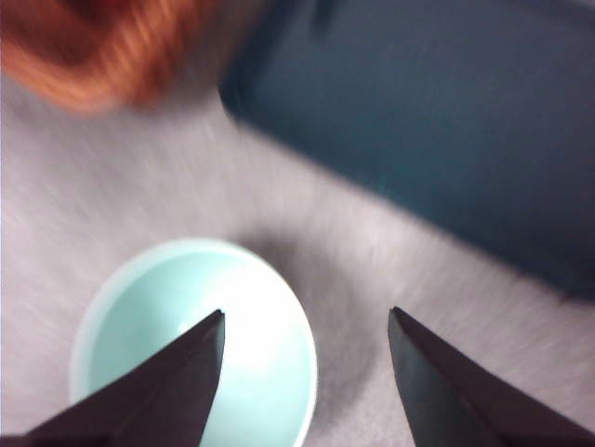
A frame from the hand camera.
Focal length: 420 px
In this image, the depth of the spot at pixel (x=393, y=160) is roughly 24.9cm.
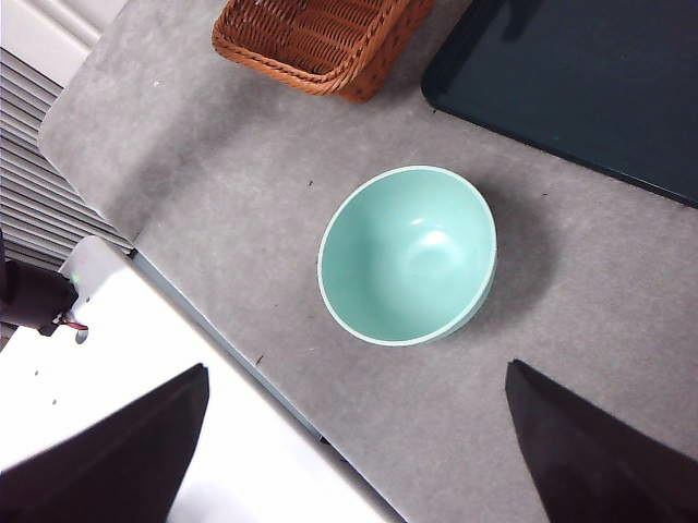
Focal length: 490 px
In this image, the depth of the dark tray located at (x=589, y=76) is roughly 34.4cm.
